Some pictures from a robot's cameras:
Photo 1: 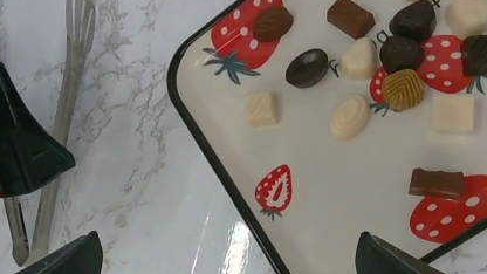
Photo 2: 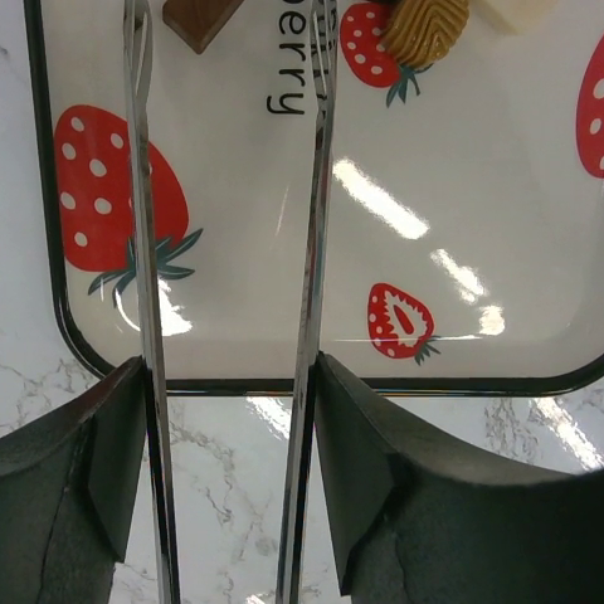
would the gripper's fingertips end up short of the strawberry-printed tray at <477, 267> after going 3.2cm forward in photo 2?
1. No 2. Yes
2
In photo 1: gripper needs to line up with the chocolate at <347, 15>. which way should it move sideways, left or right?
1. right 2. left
1
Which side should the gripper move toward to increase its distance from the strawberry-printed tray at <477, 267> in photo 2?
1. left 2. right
1
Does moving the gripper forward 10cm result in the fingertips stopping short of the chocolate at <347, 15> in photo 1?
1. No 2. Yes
2
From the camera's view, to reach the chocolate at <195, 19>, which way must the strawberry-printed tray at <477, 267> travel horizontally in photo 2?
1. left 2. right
1
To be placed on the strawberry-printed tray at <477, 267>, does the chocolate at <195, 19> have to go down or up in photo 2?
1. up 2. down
2
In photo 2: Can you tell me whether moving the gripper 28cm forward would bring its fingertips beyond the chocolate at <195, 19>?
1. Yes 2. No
1
